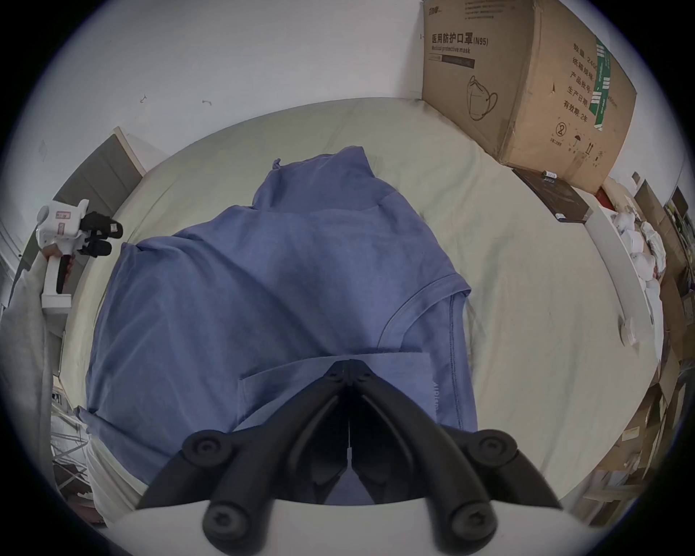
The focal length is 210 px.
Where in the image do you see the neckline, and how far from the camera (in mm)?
(418, 305), 178 mm

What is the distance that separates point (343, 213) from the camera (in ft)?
0.777

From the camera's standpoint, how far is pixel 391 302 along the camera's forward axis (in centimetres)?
18.3

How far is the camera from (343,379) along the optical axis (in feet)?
0.291

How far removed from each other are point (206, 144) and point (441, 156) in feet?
2.624

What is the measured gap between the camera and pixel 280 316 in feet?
0.602

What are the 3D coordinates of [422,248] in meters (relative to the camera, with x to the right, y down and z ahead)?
(0.079, -0.032, 0.206)

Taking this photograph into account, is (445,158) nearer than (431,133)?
Yes

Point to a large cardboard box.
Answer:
[525, 86]

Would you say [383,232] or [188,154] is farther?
[188,154]

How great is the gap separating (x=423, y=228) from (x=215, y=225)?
269mm

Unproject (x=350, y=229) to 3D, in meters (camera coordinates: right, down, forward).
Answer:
(0.003, -0.055, 0.225)

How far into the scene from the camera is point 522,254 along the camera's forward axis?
0.202 metres

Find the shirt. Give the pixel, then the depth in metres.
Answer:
(262, 271), 0.206 metres

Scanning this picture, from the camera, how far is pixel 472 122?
36.9 cm

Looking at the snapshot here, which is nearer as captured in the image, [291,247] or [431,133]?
[291,247]

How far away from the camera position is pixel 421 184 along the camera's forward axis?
27.5cm

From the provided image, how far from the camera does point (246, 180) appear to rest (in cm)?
33.2

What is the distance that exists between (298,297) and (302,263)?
0.122 ft

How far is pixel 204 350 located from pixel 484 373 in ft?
0.881
